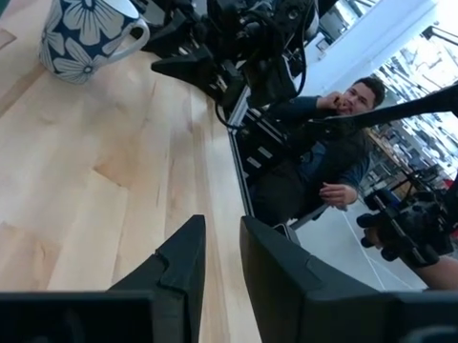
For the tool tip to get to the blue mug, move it twelve centimetres to the left, nine centimetres up and twenty-six centimetres forward.
